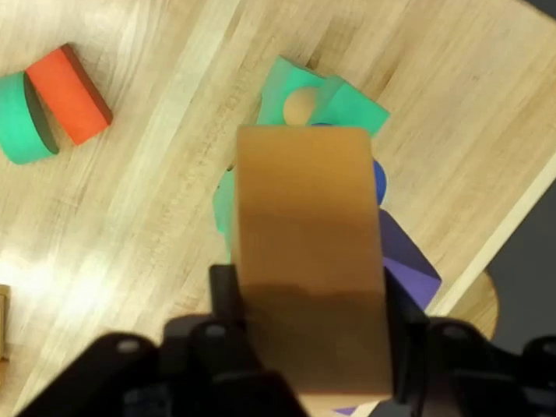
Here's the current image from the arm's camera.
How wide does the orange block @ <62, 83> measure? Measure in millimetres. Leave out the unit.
43
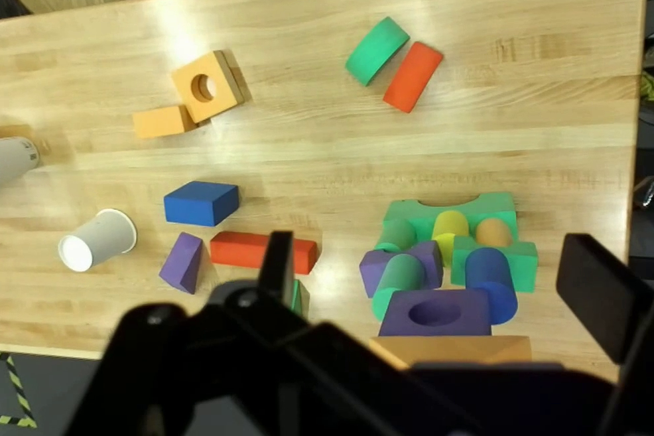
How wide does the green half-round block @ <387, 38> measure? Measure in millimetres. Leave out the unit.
38
